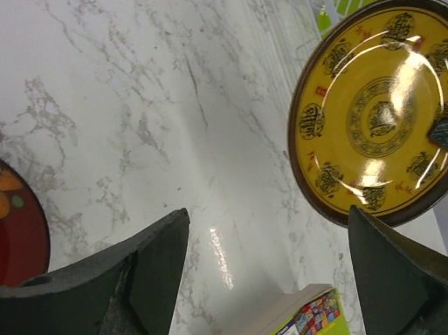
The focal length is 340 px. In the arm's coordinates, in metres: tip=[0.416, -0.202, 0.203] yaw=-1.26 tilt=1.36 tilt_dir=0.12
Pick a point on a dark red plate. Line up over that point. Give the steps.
Dark red plate: at (17, 238)
Going straight down, the gripper lands at: (119, 265)
Error right in the picture ≈ -0.075 m
Error up in the picture ≈ 0.009 m
Picture right, in the arm's axes = (cos(yaw), sin(yaw)) = (cos(-1.26), sin(-1.26)) = (0.306, -0.952)
Picture up, in the arm's axes = (-sin(yaw), cos(yaw)) = (0.952, 0.306)
Move = error right × picture right + error up × picture up = -0.075 × (0.306, -0.952) + 0.009 × (0.952, 0.306) = (-0.014, 0.074) m
Target = tip + move = (0.416, -0.202) + (-0.014, 0.074) = (0.402, -0.128) m
Length of the move = √((-0.014)² + 0.074²) = 0.075 m
Lined up before moving (within 0.02 m)? 0.075 ≥ 0.02, so no
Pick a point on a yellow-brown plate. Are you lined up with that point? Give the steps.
Yellow-brown plate: at (402, 65)
Going straight down, the gripper lands at: (119, 265)
Error right in the picture ≈ 0.087 m
Error up in the picture ≈ 0.110 m
Picture right, in the arm's axes = (cos(yaw), sin(yaw)) = (cos(-1.26), sin(-1.26)) = (0.306, -0.952)
Picture up, in the arm's axes = (-sin(yaw), cos(yaw)) = (0.952, 0.306)
Move = error right × picture right + error up × picture up = 0.087 × (0.306, -0.952) + 0.110 × (0.952, 0.306) = (0.131, -0.049) m
Target = tip + move = (0.416, -0.202) + (0.131, -0.049) = (0.547, -0.251) m
Length of the move = √(0.131² + (-0.049)²) = 0.140 m
Lined up (within 0.02 m)? 0.140 ≥ 0.02, so no
